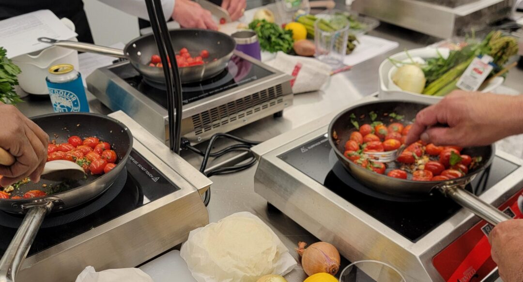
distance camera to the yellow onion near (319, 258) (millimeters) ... 1215
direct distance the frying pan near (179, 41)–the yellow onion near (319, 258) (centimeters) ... 76.2
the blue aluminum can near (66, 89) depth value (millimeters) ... 1521
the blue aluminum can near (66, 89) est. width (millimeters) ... 77
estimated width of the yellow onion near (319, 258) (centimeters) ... 7.9
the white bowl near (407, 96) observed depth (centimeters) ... 162.0
